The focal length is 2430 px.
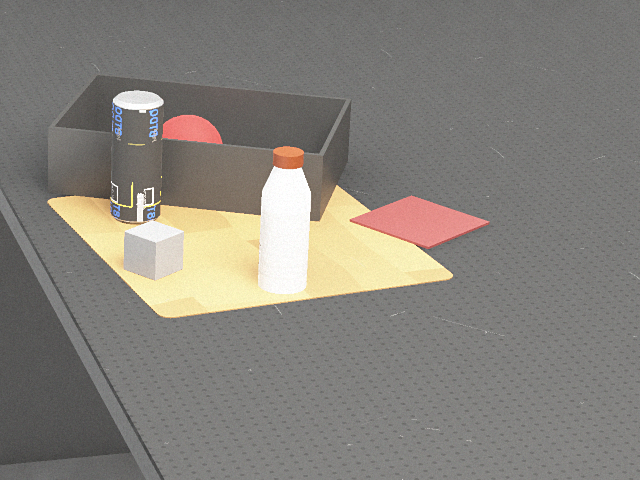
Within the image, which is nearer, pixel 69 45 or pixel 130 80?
pixel 130 80

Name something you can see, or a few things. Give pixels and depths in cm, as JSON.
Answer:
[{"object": "bottle", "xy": [284, 225], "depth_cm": 238.3}, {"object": "block", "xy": [153, 250], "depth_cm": 241.4}]

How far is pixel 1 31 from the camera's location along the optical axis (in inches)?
125.55

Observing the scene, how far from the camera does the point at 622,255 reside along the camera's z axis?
2.56 m

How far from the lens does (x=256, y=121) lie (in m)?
2.78

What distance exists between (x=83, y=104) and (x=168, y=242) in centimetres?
36.9

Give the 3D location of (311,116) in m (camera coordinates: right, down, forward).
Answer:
(-0.010, -0.141, 2.767)

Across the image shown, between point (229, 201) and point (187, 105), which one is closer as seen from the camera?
point (229, 201)

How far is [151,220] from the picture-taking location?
2567 millimetres

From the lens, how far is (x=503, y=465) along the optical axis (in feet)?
6.84

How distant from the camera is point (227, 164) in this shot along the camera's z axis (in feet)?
8.51

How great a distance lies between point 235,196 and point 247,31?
681 mm

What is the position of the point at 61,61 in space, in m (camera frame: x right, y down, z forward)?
(-0.328, -0.227, 3.082)

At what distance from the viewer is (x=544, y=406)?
2.20m

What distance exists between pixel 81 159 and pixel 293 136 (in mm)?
279

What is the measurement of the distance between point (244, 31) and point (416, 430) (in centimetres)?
120.5

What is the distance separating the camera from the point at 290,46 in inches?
125.68

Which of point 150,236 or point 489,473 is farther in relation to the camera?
point 150,236
